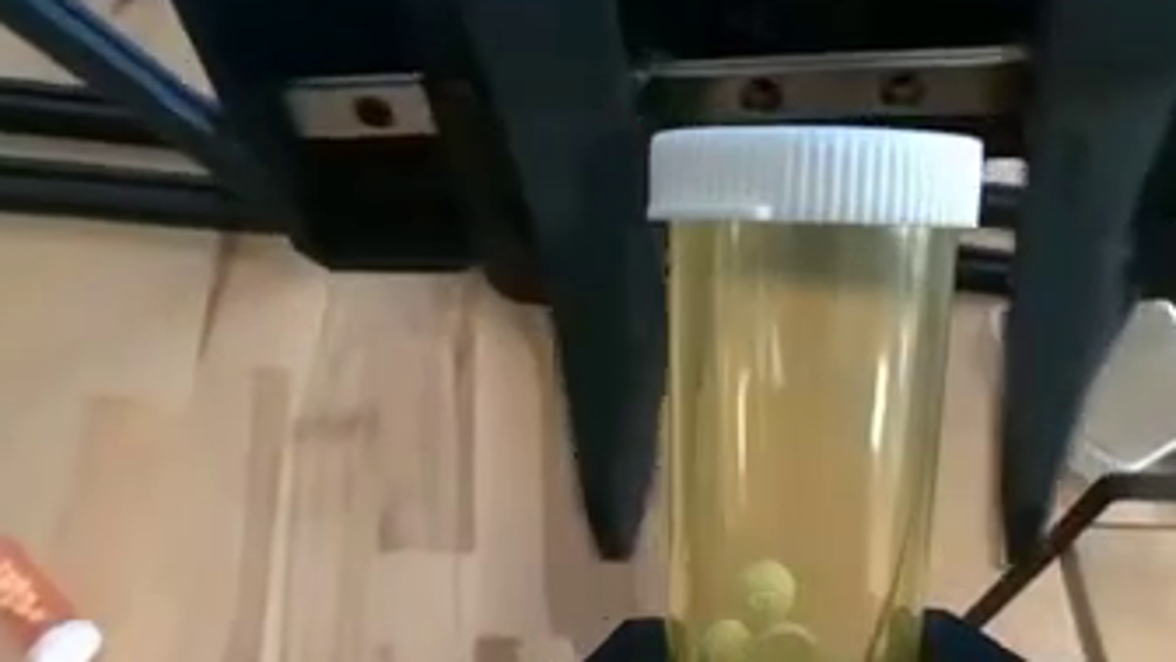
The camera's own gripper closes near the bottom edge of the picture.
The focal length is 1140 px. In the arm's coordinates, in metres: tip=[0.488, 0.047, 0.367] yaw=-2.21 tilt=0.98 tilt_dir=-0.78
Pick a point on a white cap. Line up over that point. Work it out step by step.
White cap: at (799, 173)
Spot straight below the gripper: (797, 659)
Error right in the picture: about -0.010 m
Error up in the picture: about 0.024 m
Picture right, in the arm's axes = (cos(yaw), sin(yaw)) = (cos(-2.21), sin(-2.21)) = (-0.597, -0.803)
Picture up, in the arm's axes = (-sin(yaw), cos(yaw)) = (0.803, -0.597)
Move = error right * picture right + error up * picture up = -0.010 * (-0.597, -0.803) + 0.024 * (0.803, -0.597) = (0.025, -0.006) m
Goal = tip + move = (0.488, 0.047) + (0.025, -0.006) = (0.513, 0.041) m
Distance to move = sqrt(0.025^2 + (-0.006)^2) = 0.026 m
Lined up to begin with (within 0.02 m)? 0.026 >= 0.02, so no
